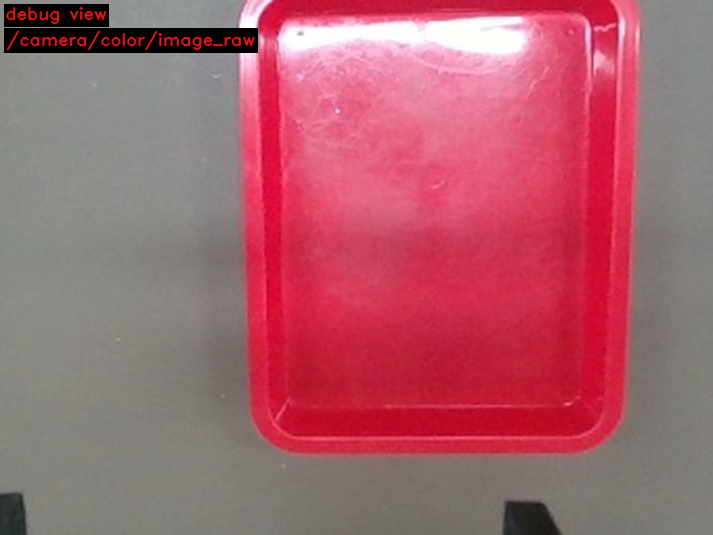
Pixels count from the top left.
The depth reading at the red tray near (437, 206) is 57.8 centimeters.
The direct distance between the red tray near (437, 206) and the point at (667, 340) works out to 19.5 centimeters.
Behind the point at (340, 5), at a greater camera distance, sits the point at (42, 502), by 8.7 centimeters.
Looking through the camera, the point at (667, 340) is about 59.9 centimeters away.
